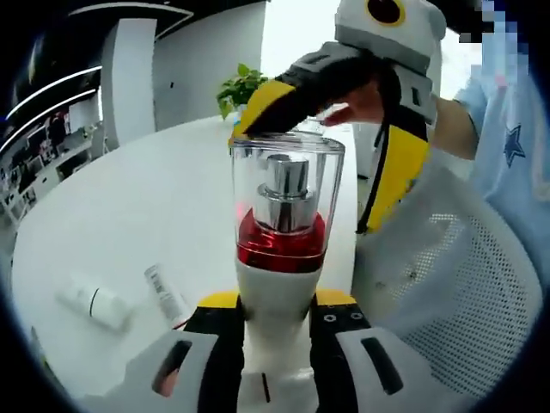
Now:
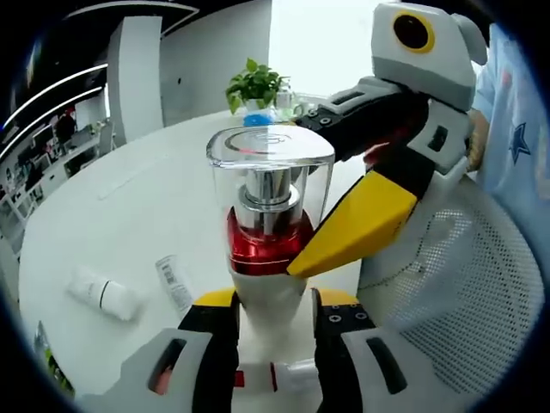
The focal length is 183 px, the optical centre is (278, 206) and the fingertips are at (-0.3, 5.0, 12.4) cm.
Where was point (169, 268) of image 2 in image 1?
[158, 277]
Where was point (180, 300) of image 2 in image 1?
[168, 310]
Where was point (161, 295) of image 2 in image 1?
[150, 304]
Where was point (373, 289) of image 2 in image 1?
[365, 294]
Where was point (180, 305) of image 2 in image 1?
[169, 314]
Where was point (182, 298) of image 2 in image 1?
[171, 307]
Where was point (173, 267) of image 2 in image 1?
[161, 276]
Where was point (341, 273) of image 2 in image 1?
[335, 276]
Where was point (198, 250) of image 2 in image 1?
[187, 259]
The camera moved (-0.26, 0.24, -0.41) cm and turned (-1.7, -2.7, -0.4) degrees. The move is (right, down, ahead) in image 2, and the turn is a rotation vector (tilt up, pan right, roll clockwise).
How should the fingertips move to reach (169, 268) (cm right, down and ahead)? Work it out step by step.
Match in image 1: (158, 277)
Lens distortion: too large to triangulate
Estimated depth ≈ 15.9 cm
Right of the camera ≈ -11.4 cm
Down from the camera ≈ 6.5 cm
From the fingertips = (right, down, depth) - fingertips = (-11.4, 6.5, 15.9) - (-0.3, 5.0, 12.4) = (-11.1, 1.5, 3.5) cm
Between the fingers? no
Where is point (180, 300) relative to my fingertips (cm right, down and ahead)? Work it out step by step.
Match in image 1: (168, 310)
Lens distortion: too large to triangulate
Estimated depth ≈ 13.3 cm
Right of the camera ≈ -9.0 cm
Down from the camera ≈ 8.6 cm
From the fingertips = (right, down, depth) - fingertips = (-9.0, 8.6, 13.3) - (-0.3, 5.0, 12.4) = (-8.7, 3.6, 0.9) cm
Between the fingers? no
